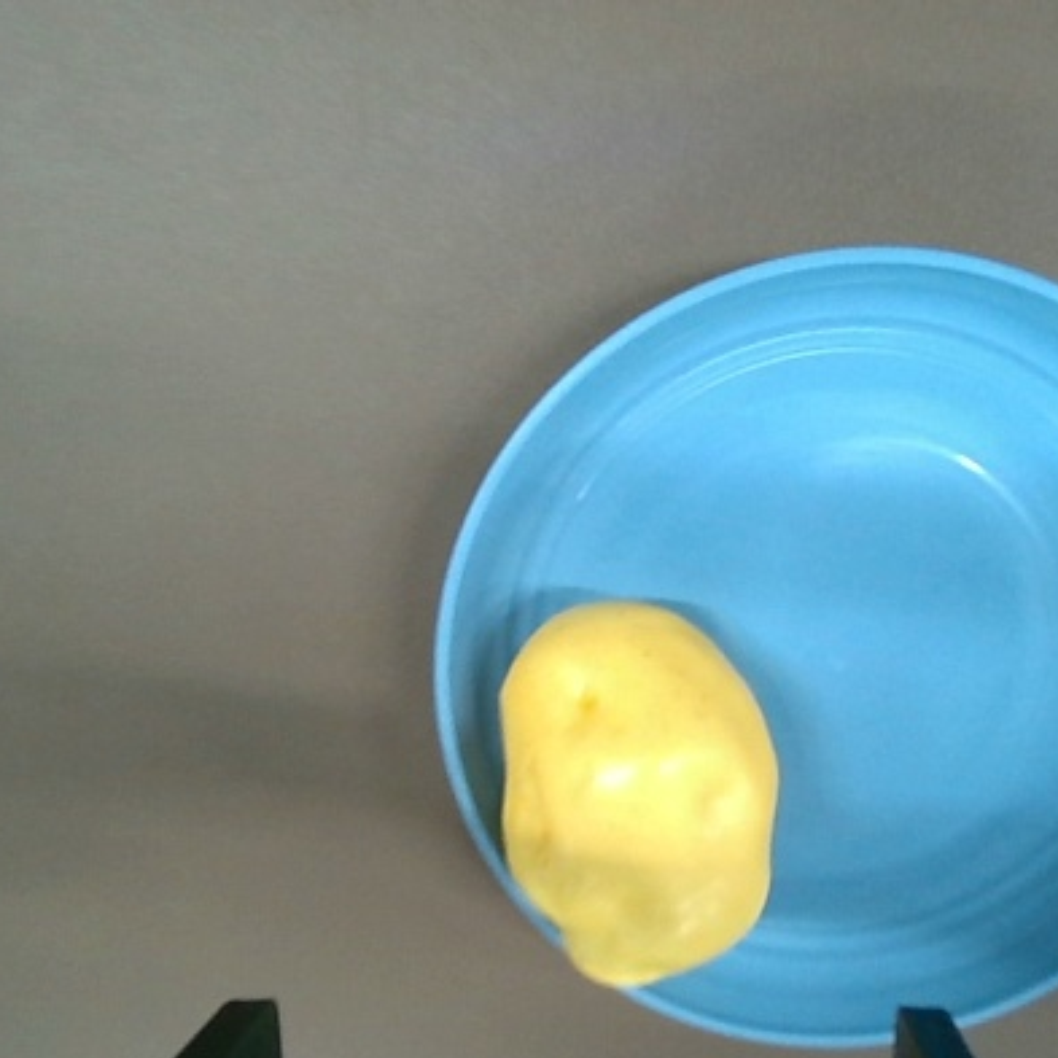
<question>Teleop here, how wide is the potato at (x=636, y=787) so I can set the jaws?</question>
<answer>approx. 6.2 centimetres</answer>
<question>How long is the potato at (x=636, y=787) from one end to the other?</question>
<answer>approx. 9.0 centimetres</answer>
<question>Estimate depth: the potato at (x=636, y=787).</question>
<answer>approx. 22.5 centimetres</answer>
